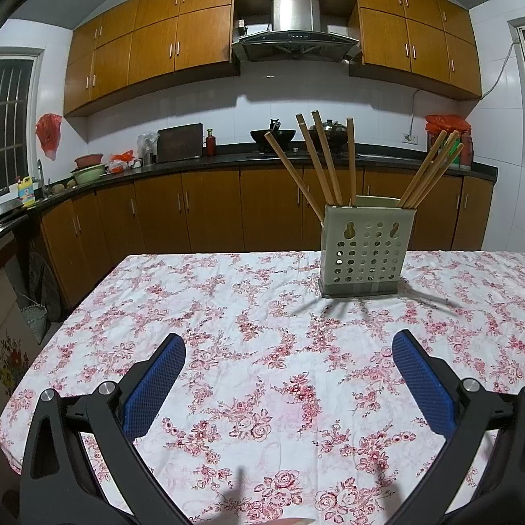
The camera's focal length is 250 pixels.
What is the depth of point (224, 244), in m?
1.614
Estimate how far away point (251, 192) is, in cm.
146.7
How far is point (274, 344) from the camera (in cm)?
29.1
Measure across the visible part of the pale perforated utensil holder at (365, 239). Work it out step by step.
Real span ≈ 15.6 cm
Edge pixels: (363, 295), (370, 196)
Span in the image = √((370 - 363)² + (295 - 196)²) = 99 px
